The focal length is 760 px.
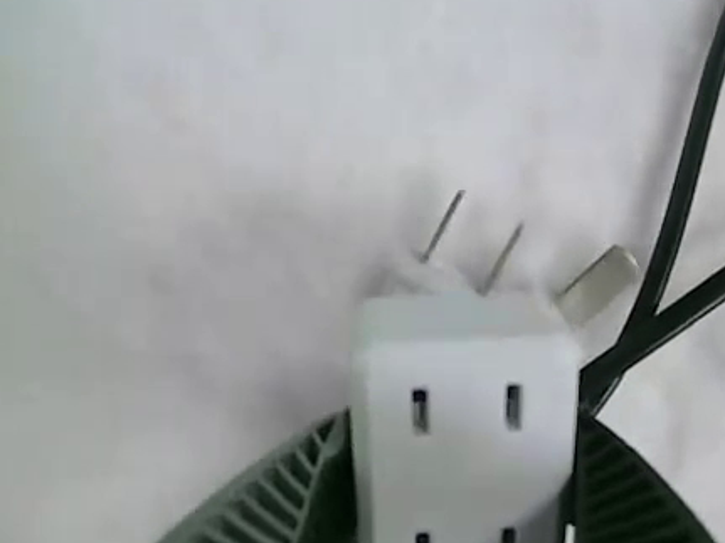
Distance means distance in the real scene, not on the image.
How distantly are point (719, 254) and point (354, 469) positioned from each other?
0.081 m

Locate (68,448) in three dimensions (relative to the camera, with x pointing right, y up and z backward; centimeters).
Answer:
(-6.3, -3.8, -16.8)

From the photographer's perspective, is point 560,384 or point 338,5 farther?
point 338,5

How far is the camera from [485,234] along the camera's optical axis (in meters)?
0.149

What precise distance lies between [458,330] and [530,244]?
46 millimetres

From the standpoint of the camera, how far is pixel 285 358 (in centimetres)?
15.8

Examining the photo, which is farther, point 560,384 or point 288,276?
point 288,276

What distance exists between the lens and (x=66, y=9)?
15.7 cm

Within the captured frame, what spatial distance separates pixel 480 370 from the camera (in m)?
0.105

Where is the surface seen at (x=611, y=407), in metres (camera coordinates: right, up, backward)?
(0.050, -0.027, -0.148)

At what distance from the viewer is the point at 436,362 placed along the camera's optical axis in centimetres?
10.5

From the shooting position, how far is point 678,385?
14.6 centimetres

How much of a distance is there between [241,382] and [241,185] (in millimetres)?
41

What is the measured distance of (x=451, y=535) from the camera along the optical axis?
0.362 feet

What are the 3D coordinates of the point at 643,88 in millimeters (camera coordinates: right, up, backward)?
(53, 34, -141)

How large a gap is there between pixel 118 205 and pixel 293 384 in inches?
2.01

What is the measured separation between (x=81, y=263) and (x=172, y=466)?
0.047 metres

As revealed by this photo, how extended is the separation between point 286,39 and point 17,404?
0.096 meters

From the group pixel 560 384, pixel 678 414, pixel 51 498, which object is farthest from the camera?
pixel 51 498

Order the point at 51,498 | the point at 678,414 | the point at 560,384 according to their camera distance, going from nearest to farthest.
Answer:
the point at 560,384 < the point at 678,414 < the point at 51,498

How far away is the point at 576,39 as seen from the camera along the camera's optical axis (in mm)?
142

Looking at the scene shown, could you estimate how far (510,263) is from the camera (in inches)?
5.84
